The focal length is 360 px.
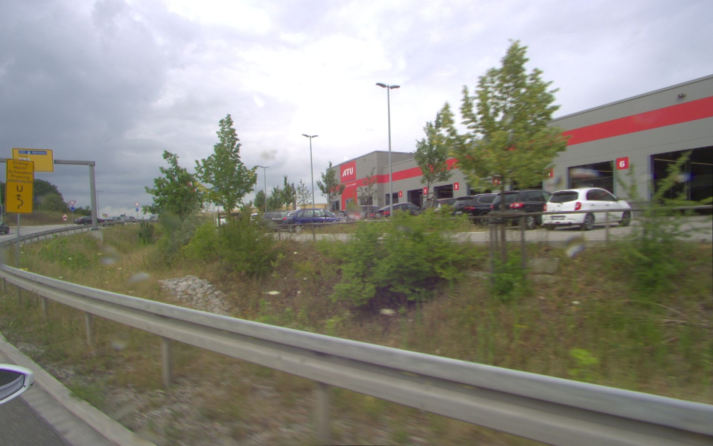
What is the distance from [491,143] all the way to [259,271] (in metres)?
8.38

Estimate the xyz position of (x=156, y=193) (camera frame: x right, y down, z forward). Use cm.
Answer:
(-1118, -197, 2035)

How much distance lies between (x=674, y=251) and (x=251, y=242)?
11.1 m

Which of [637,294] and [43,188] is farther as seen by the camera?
[43,188]

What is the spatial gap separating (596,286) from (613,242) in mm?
1496

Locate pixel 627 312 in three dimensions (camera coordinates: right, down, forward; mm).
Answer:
(5208, 1519, 7023)

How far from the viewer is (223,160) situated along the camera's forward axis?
13.1 m

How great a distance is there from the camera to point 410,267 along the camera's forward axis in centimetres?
895

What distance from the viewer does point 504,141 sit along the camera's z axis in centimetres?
661

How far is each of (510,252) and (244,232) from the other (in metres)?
8.66

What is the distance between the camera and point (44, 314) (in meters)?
5.86

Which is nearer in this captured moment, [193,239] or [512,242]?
[512,242]

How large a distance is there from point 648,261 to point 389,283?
517cm

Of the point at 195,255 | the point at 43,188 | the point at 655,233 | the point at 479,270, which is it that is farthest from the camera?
the point at 195,255

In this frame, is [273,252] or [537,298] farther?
[273,252]

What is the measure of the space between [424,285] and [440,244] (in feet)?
4.02

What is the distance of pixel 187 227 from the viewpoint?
18.5 m

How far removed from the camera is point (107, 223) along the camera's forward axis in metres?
45.3

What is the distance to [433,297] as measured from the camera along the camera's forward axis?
9.03 m

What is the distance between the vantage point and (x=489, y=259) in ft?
30.7

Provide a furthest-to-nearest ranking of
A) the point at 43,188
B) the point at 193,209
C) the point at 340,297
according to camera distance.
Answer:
1. the point at 193,209
2. the point at 43,188
3. the point at 340,297

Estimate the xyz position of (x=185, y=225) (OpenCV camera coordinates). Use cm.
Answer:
(-880, -19, 1866)

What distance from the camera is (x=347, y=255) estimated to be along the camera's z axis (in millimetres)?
10587
